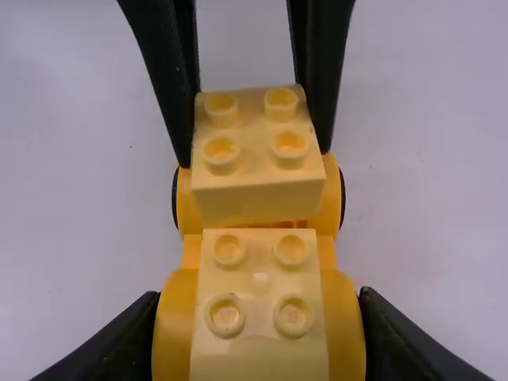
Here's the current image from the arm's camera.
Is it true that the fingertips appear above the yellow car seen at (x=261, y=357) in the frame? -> yes
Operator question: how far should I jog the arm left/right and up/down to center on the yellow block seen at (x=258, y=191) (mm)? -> right: 0 and up: 39
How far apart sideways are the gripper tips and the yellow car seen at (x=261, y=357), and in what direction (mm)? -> right: 1
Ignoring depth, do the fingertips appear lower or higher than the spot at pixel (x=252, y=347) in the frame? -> higher
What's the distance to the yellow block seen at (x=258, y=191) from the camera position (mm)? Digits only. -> 78
